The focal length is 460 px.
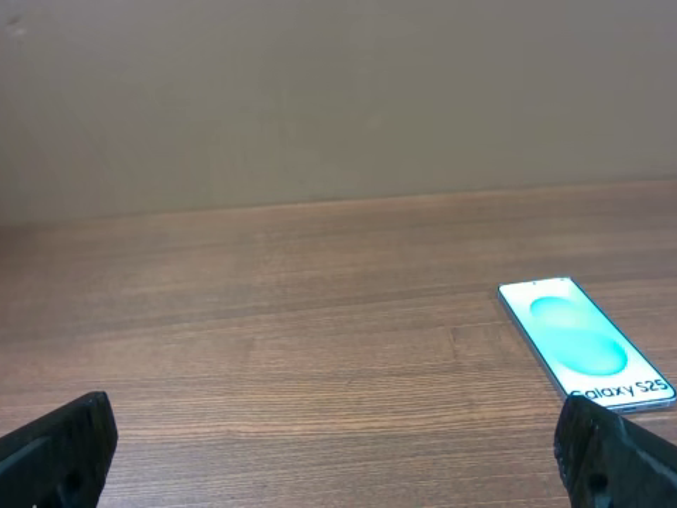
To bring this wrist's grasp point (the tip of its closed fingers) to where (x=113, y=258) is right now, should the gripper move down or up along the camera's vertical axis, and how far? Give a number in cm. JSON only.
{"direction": "up", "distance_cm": 2.8}

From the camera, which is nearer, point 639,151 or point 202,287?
point 202,287

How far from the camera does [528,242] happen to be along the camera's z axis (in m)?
0.482

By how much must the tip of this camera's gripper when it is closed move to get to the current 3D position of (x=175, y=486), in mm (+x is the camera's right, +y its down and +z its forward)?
(-96, 103, 174)

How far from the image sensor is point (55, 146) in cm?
58.0

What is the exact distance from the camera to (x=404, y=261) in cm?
46.9

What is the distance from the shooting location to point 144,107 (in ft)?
1.832

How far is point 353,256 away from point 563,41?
1.144 ft

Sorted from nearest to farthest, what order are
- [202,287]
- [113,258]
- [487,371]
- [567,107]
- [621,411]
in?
[621,411] < [487,371] < [202,287] < [113,258] < [567,107]

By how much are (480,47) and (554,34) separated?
85 mm

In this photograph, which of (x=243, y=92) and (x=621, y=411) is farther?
(x=243, y=92)

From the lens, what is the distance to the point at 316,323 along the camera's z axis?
0.392m

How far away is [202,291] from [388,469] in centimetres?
26.2

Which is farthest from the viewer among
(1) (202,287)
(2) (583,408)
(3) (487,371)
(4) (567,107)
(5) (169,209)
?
(5) (169,209)

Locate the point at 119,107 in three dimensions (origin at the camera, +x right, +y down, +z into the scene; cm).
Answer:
(-26.7, -17.8, 55.8)

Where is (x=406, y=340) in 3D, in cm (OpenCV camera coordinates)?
(5.4, 6.9, 36.3)

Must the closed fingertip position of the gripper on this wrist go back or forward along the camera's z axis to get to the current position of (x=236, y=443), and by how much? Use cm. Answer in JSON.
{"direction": "forward", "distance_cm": 19.7}

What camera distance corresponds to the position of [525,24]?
51.3 centimetres

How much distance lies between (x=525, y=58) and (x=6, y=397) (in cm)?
60.7

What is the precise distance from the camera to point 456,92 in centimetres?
55.0

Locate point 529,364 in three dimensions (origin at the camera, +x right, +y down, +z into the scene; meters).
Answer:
(0.139, 0.080, 0.329)

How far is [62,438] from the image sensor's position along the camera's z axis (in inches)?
3.03

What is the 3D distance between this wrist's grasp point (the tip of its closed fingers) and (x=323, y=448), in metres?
0.207

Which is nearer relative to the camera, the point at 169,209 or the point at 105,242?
the point at 105,242

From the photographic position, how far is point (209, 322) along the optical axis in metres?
0.406

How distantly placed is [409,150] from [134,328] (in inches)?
15.01

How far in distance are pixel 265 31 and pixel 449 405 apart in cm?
44.1
